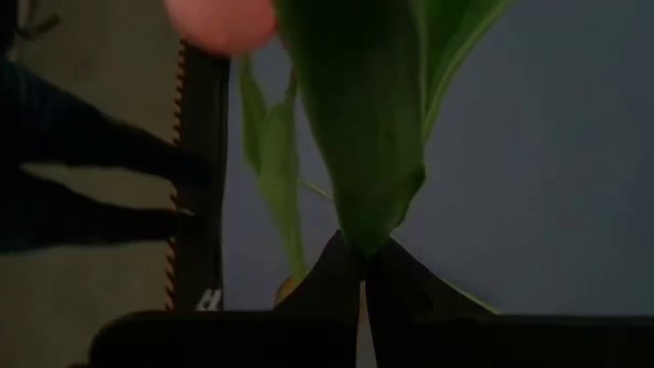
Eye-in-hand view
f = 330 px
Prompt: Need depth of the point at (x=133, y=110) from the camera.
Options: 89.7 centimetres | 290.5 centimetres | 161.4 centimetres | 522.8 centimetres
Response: 161.4 centimetres

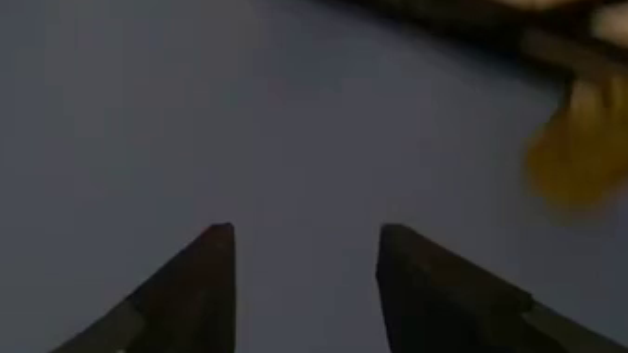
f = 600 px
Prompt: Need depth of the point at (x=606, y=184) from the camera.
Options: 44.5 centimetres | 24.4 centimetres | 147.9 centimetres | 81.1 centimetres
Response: 44.5 centimetres

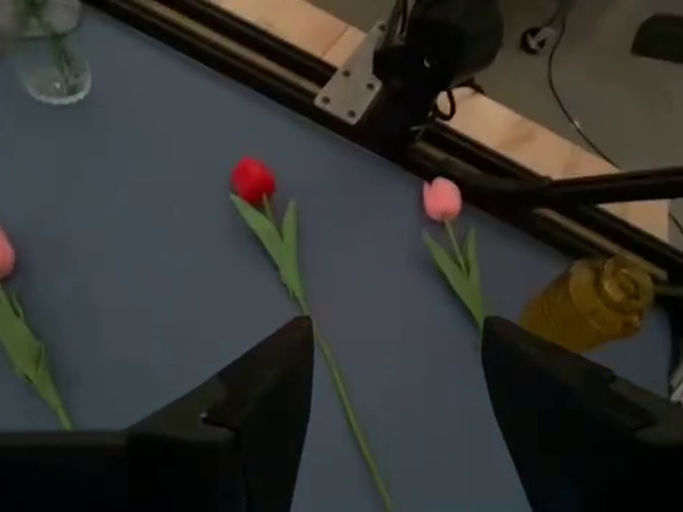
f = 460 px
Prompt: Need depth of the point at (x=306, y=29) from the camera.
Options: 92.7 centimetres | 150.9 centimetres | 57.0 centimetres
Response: 57.0 centimetres

